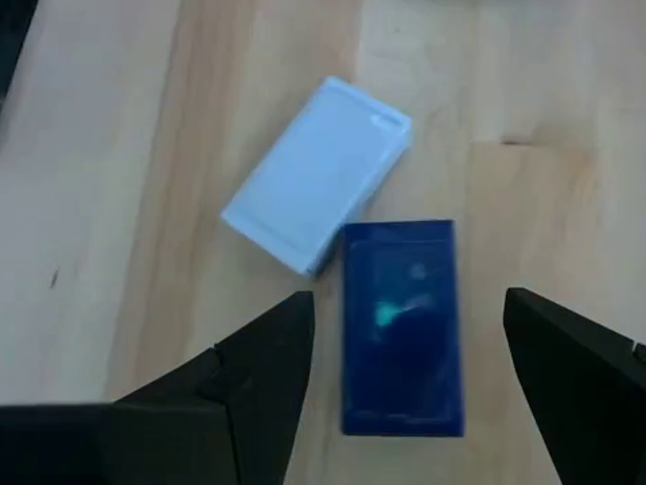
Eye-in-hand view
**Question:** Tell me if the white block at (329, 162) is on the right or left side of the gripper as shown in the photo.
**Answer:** left

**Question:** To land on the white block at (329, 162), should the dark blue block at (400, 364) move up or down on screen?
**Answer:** up

